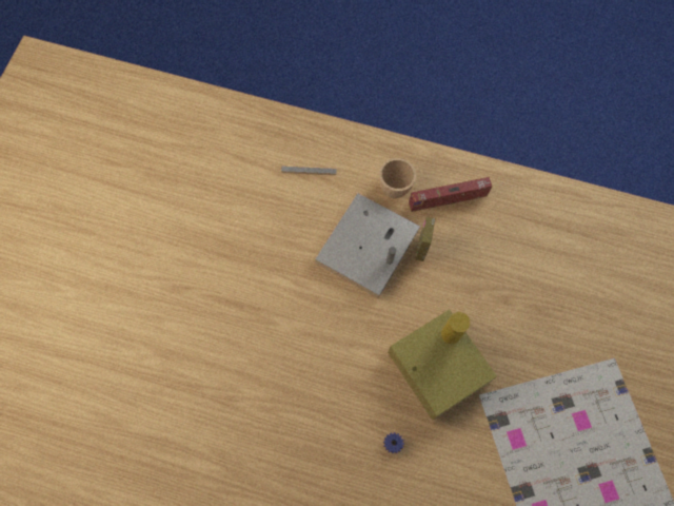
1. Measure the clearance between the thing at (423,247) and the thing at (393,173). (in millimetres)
62
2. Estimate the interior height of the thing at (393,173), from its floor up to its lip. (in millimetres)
42
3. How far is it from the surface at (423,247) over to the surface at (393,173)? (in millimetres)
154
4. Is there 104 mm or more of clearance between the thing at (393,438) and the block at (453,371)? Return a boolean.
False
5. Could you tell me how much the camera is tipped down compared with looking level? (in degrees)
69
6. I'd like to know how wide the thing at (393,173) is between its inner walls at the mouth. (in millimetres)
49
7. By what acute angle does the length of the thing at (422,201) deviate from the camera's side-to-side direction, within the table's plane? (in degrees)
13
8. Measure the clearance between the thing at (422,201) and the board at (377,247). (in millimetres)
22
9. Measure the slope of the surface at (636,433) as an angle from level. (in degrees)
0
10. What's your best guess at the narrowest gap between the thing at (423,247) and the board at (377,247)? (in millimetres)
5
